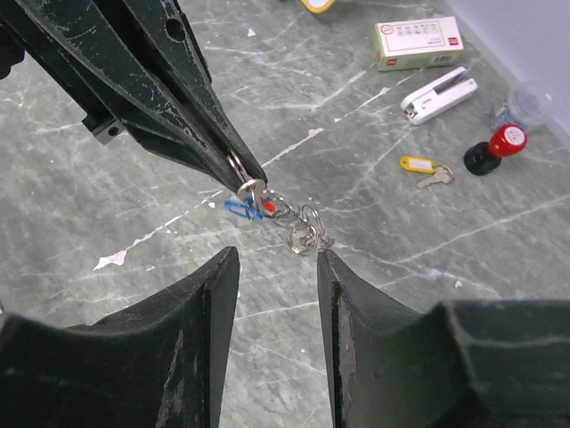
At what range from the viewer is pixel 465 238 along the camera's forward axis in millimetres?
440

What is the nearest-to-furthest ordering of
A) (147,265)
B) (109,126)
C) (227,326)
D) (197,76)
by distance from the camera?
(227,326) < (197,76) < (109,126) < (147,265)

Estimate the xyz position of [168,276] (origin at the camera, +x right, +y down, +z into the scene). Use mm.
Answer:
(-143, 76, 405)

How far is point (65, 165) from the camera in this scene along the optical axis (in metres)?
0.433

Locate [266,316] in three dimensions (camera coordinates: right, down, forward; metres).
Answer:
(-0.029, 0.120, 0.401)

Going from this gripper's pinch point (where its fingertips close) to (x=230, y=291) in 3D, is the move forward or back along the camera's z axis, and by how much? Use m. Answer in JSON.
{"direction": "back", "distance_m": 0.022}

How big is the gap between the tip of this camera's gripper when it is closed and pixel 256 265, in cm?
27.3

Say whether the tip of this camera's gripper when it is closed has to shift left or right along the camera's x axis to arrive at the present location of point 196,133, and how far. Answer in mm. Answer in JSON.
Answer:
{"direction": "left", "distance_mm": 41}

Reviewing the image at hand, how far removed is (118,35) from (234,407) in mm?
365

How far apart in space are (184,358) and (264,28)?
0.522 metres

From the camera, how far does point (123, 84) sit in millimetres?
148

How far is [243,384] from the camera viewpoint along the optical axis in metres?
0.381

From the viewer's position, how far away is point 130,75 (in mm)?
149

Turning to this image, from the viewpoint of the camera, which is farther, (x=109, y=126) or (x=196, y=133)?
(x=109, y=126)

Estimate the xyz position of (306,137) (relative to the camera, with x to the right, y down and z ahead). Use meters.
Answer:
(0.020, -0.097, 0.462)

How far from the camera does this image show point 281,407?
37.8 centimetres

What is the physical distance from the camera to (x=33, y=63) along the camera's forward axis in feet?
1.531

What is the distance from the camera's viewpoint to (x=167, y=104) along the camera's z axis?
15.6cm

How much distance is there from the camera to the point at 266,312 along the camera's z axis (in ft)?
1.320

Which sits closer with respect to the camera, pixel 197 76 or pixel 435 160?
pixel 197 76

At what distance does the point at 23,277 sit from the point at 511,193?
0.609m

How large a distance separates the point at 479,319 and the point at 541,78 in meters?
0.601

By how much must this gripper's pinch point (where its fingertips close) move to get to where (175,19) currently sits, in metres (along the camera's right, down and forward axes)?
(-0.048, -0.101, 0.002)

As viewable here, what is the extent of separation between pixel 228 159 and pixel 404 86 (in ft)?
1.314

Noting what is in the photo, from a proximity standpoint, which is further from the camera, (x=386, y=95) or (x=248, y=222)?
(x=386, y=95)

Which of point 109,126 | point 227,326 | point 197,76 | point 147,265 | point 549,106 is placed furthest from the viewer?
point 549,106

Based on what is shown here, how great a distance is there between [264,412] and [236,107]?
37.0 centimetres
